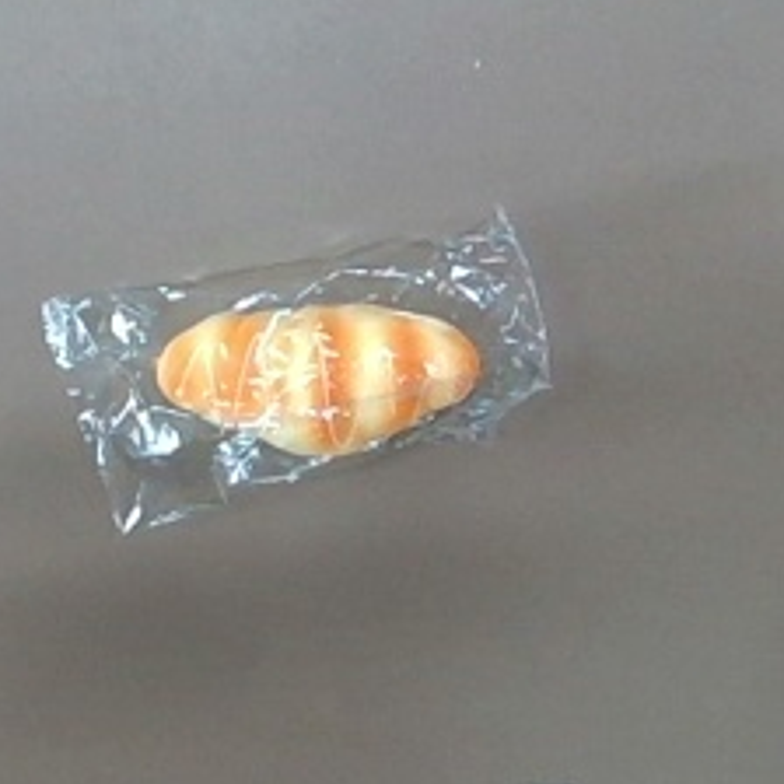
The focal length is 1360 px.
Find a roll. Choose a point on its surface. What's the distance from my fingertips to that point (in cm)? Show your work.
Where the fingertips would meet: pixel (105, 740), depth ~ 16.3 cm
Roll: pixel (302, 372), depth ~ 53.9 cm
Forward = object depth - fingertip depth = 53.9 - 16.3 = 37.6 cm
Right of the fingertips ~ 5.1 cm
Down from the fingertips ~ -2.6 cm
Total distance = sqrt(forward**2 + right**2 + down**2) = sqrt(37.6**2 + 5.1**2 + (-2.6)**2) = 38.0 cm
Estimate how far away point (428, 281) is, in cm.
56.4
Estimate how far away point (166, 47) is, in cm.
55.9
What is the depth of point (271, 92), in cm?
56.2
